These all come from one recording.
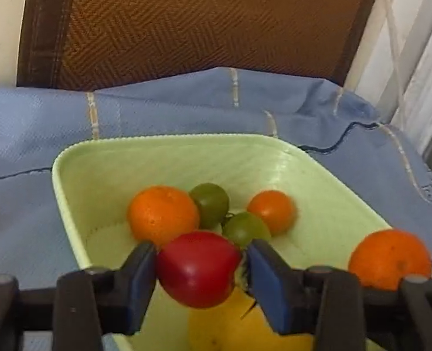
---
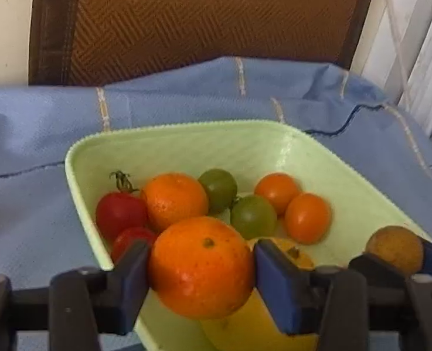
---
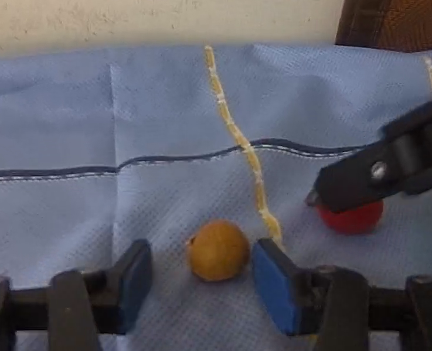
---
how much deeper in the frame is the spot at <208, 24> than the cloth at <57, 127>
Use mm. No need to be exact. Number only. 55
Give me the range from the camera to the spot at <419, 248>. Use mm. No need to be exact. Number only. 186
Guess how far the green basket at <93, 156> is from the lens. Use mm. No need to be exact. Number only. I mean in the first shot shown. 238
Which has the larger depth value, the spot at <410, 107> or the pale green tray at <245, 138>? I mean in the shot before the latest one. spot at <410, 107>
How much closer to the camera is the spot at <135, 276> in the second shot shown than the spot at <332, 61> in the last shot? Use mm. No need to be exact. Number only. 161
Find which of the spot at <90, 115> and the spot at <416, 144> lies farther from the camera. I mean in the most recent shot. spot at <90, 115>
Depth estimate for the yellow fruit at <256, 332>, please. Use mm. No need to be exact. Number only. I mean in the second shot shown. 177
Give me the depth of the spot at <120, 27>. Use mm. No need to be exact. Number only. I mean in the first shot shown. 337
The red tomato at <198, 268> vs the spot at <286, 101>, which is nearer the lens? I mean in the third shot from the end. red tomato at <198, 268>
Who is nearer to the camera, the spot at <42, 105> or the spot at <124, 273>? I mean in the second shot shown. spot at <124, 273>
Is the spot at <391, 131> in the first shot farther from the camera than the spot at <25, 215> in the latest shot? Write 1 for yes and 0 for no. 1
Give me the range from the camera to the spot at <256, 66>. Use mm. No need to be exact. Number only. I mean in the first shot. 442
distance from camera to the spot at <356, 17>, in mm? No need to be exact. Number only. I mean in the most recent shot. 294
